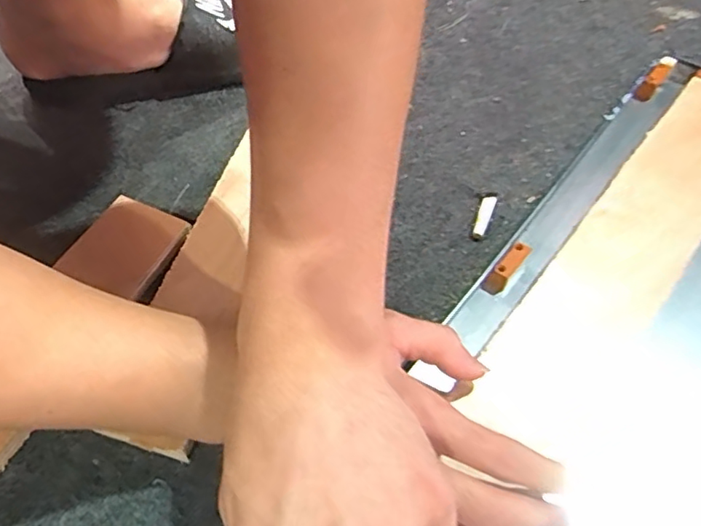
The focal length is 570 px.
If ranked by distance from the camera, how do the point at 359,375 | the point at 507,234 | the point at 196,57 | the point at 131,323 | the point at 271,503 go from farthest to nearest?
the point at 196,57 > the point at 507,234 > the point at 131,323 > the point at 359,375 > the point at 271,503

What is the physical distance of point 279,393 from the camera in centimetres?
22.1

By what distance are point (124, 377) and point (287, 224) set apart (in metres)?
0.103

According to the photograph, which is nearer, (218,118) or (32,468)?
(32,468)

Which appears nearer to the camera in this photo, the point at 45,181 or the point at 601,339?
the point at 601,339

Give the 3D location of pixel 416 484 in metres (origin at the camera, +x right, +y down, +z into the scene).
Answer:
(0.024, 0.083, 0.215)

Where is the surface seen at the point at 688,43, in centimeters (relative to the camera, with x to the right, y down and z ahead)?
(31.8, -20.7, 56.1)

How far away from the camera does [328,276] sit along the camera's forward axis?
22.5 cm

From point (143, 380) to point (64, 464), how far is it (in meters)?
0.116

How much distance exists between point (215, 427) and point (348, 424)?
91 millimetres

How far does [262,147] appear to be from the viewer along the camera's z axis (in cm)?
22.9

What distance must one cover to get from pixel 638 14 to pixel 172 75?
1.502 feet

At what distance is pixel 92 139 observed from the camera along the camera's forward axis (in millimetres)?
467

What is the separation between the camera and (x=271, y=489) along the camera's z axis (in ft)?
0.679

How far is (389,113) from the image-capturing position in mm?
224

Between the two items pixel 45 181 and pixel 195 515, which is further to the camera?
pixel 45 181

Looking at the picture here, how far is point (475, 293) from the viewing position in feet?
1.277

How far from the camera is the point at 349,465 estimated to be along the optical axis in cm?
20.9

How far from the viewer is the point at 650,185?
0.422 meters

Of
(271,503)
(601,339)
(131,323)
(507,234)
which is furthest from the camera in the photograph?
(507,234)

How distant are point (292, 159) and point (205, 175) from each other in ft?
0.813

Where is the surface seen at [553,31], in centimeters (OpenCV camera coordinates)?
(19.3, -22.1, 55.7)

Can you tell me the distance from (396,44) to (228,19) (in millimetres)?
309
